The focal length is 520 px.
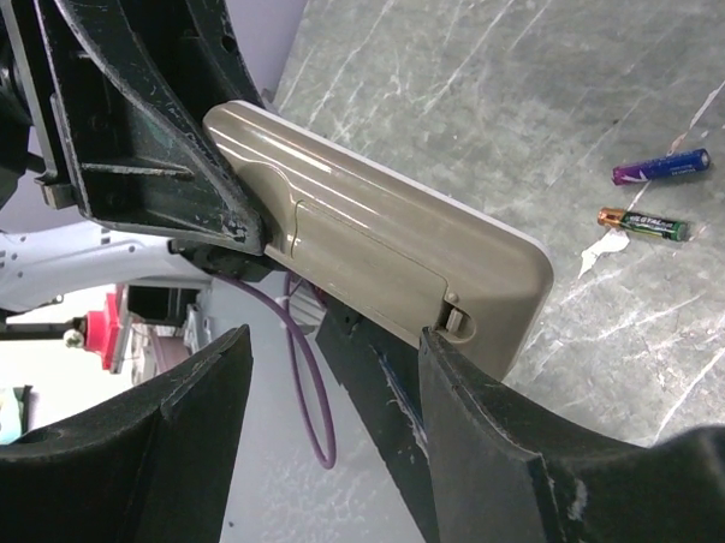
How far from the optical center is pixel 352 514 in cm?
45.3

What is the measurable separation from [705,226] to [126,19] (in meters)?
0.26

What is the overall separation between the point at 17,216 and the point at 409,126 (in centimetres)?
52.1

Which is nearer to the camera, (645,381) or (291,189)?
(291,189)

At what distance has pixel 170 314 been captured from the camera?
0.88 meters

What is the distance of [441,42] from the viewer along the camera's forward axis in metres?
0.42

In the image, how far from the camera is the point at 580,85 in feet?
1.02

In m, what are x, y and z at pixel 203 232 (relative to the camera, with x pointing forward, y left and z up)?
(0.186, 0.057, 0.014)

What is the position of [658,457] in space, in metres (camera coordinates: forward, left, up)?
(0.038, -0.021, -0.013)

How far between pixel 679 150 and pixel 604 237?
0.183 feet

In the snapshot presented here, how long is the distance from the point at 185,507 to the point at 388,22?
479 mm

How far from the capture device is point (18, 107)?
22.8 cm

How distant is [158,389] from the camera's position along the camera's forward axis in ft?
0.31

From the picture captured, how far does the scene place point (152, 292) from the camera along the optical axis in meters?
0.91

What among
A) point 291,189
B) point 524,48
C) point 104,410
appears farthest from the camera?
point 524,48

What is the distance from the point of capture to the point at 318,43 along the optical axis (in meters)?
0.59

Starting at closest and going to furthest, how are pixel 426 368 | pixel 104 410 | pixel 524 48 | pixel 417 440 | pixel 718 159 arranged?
pixel 104 410 → pixel 426 368 → pixel 718 159 → pixel 524 48 → pixel 417 440

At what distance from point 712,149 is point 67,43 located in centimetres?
27.7

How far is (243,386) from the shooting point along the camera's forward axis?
13.5 cm

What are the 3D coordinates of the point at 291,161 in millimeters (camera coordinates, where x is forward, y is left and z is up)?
(163, 22, 34)

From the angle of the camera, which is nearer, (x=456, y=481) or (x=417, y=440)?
(x=456, y=481)

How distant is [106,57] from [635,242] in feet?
0.84

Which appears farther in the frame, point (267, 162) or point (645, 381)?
point (645, 381)
